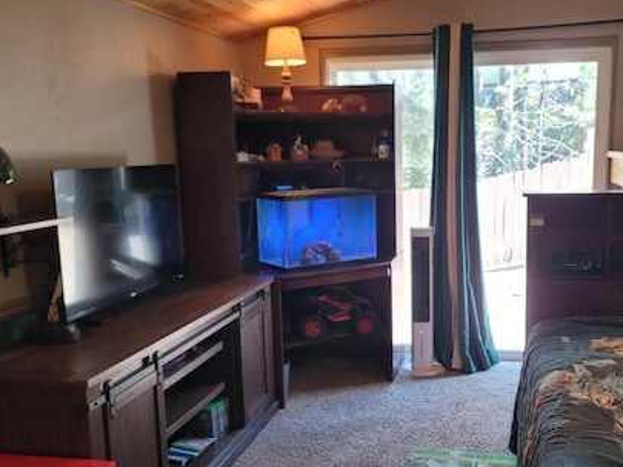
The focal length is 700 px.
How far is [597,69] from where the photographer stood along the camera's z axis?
4.43 meters

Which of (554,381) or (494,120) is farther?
(494,120)

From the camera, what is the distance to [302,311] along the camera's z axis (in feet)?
14.5

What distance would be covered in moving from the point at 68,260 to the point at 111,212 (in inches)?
15.1

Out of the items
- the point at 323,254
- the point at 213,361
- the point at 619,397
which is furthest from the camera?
the point at 323,254

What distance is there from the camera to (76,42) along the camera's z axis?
3149 millimetres

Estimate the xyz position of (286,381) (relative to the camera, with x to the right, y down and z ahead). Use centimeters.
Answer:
(-14, 87, 408)

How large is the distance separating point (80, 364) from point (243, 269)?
186cm

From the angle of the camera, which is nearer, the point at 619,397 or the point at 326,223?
the point at 619,397

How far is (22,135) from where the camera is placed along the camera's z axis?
9.20 ft

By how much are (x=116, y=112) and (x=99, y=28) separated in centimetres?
38

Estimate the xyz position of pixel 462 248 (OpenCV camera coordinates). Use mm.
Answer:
(985, 95, 4520)

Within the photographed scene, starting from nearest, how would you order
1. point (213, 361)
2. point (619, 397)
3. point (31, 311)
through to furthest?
point (619, 397), point (31, 311), point (213, 361)

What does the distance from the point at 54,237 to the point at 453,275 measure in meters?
2.60

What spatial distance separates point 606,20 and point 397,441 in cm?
291

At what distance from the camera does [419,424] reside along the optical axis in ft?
11.9

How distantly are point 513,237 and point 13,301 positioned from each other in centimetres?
321

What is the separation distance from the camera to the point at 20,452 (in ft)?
7.43

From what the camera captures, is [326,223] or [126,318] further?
[326,223]

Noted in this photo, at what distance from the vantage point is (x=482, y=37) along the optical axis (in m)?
4.56

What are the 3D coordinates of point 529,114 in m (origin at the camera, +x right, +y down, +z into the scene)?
(1.45, -0.79, 4.61)

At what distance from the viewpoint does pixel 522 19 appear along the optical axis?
448 cm

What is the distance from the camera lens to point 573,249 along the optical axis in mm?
3642
